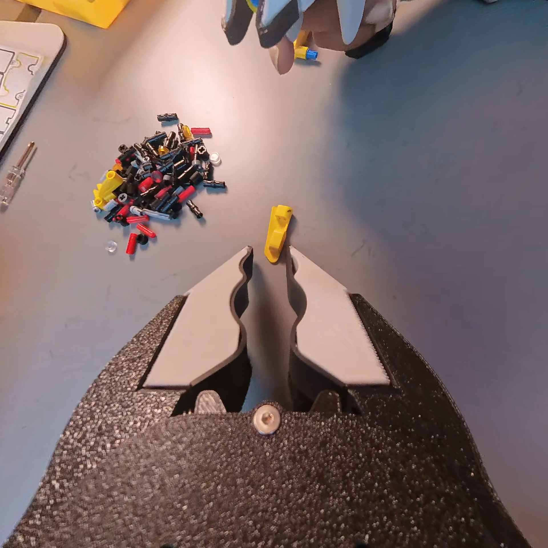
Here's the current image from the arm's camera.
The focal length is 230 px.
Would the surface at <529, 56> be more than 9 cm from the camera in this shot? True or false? true
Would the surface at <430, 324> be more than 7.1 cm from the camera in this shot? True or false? true
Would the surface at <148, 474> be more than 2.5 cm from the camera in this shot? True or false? true
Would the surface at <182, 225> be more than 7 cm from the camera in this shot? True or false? true
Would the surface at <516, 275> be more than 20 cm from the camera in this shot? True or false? false
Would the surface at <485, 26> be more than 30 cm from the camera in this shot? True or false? false
